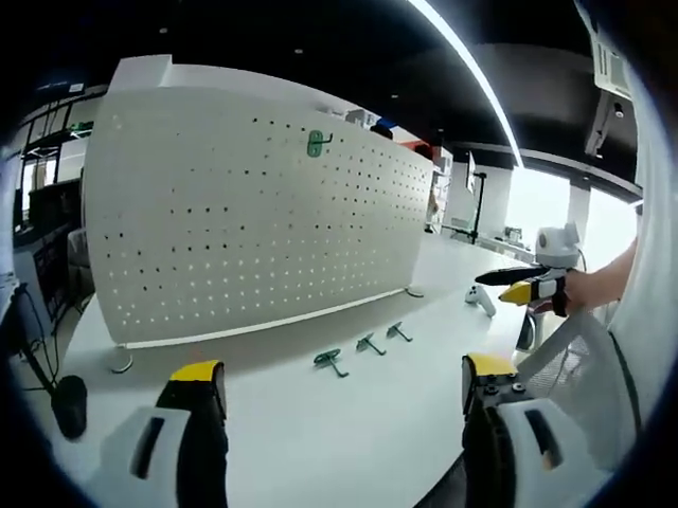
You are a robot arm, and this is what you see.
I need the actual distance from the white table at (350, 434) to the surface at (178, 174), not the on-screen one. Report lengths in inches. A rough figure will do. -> 15 inches.
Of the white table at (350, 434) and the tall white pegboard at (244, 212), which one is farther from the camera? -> The tall white pegboard.
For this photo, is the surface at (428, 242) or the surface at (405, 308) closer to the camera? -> The surface at (405, 308).
